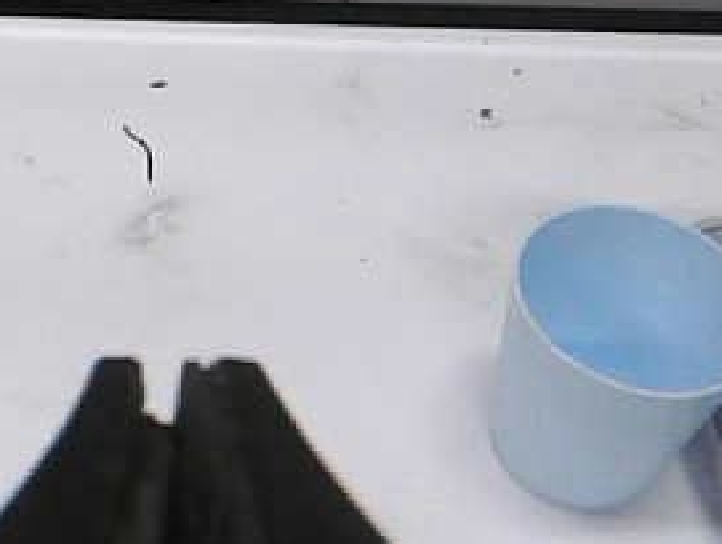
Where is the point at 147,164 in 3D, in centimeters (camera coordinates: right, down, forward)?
(-8.8, -4.5, 53.8)

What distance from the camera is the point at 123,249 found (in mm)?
506

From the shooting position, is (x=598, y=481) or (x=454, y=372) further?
(x=454, y=372)

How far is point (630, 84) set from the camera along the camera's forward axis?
0.616 meters

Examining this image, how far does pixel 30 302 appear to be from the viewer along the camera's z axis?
48.2 cm

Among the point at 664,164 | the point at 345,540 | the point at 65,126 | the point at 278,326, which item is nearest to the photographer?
the point at 345,540

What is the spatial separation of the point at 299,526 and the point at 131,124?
476mm

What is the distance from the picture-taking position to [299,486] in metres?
0.100

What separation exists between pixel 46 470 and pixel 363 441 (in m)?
0.371

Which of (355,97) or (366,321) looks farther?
(355,97)

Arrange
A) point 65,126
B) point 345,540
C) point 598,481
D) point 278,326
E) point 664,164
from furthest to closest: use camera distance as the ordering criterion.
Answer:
point 664,164 > point 65,126 > point 278,326 > point 598,481 > point 345,540

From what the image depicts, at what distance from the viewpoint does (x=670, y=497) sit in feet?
1.559

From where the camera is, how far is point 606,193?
0.567 m

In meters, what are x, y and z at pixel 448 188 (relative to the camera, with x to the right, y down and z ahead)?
(0.037, -0.035, 0.555)

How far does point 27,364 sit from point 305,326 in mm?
104

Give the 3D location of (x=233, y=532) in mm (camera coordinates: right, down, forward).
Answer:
(-9, 18, 95)

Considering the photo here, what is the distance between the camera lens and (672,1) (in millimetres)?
640

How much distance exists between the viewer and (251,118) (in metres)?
0.565

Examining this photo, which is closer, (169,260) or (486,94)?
(169,260)

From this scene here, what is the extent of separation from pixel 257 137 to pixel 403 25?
4.33 inches

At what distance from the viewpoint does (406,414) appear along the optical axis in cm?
47.9

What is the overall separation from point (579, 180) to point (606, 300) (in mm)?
111

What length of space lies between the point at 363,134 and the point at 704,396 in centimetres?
21.7
